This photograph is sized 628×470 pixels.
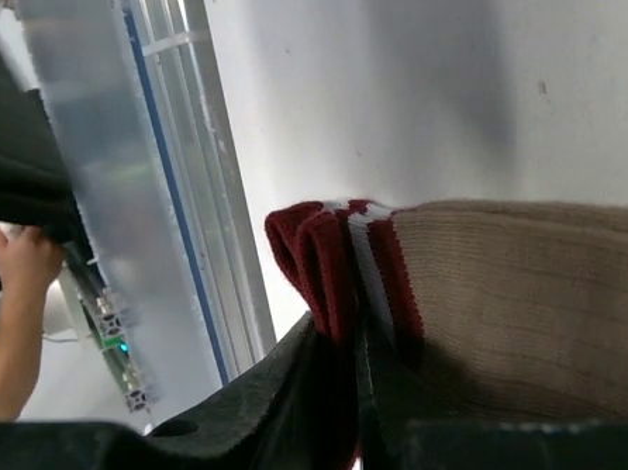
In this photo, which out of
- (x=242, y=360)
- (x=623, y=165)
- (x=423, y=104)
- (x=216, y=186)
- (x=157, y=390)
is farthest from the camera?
(x=157, y=390)

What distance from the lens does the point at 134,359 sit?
763 millimetres

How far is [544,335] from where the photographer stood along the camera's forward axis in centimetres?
9.8

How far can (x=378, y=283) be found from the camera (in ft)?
0.432

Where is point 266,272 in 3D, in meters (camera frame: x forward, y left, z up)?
(0.219, 0.018, -0.015)

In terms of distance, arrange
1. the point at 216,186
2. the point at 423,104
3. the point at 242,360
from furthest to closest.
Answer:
1. the point at 242,360
2. the point at 216,186
3. the point at 423,104

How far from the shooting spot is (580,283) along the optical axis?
0.295ft

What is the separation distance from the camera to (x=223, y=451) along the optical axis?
5.7 cm

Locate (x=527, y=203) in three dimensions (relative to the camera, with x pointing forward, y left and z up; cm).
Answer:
(9.6, -3.8, 0.6)

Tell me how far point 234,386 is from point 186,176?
0.184 metres

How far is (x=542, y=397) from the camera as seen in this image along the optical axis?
10.1 cm

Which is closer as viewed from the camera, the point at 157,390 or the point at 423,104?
the point at 423,104

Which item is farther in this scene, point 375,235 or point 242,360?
point 242,360

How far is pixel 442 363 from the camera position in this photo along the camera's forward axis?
125mm

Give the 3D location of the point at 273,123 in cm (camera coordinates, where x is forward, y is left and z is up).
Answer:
(17.5, 1.2, 3.4)

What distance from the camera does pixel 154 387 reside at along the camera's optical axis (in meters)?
0.675

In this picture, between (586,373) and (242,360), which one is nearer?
(586,373)

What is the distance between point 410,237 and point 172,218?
205 millimetres

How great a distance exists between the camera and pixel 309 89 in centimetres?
15.0

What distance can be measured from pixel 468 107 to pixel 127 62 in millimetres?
237

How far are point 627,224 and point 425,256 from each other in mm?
48

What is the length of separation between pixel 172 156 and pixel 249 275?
78mm

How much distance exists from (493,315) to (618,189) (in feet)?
0.123
